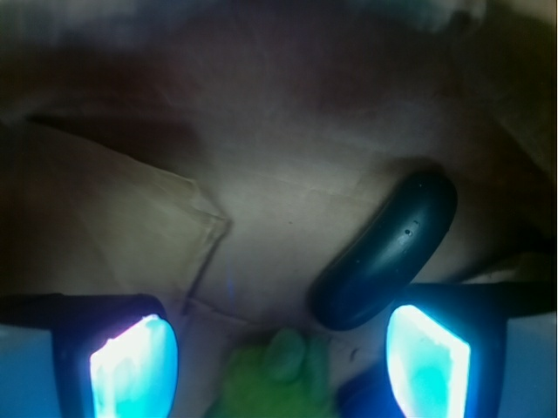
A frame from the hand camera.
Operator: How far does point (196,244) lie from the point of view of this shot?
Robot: Point (196,244) lies at roughly 11.5 cm from the camera.
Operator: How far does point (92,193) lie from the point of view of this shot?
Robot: Seen from the camera, point (92,193) lies at a depth of 11.6 cm.
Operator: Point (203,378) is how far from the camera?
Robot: The z-distance from the camera to point (203,378) is 12.0 cm.
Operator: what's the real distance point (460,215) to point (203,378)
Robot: As the crow flies, point (460,215) to point (203,378) is 12.9 cm.
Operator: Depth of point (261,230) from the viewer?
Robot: The depth of point (261,230) is 12.1 cm.
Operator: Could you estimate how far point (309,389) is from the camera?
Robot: The picture puts point (309,389) at a depth of 9.4 cm.
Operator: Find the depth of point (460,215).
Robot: The distance between the lens and point (460,215) is 11.7 cm.
